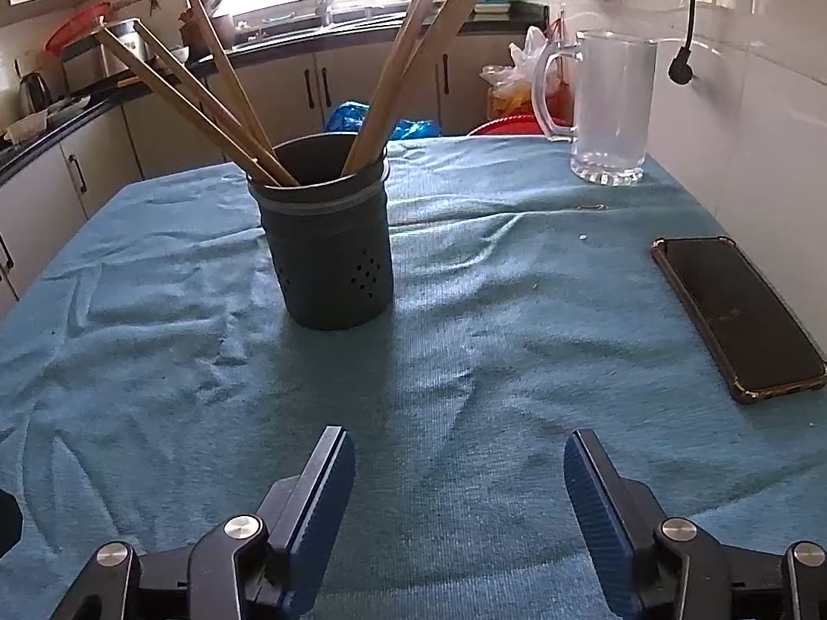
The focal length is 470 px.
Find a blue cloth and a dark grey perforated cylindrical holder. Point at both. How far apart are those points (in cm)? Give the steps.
Blue cloth: pixel (148, 389), depth ≈ 24.5 cm
Dark grey perforated cylindrical holder: pixel (324, 228), depth ≈ 23.6 cm
Difference across the image ≈ 15.6 cm
Depth difference = 24.5 - 23.6 = 0.9 cm
Distance = √(difference across the image² + depth difference²) = √(15.6² + 0.9²) = 15.6 cm
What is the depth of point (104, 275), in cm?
34.8
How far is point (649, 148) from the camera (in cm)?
73.5
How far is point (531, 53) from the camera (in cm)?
103.5
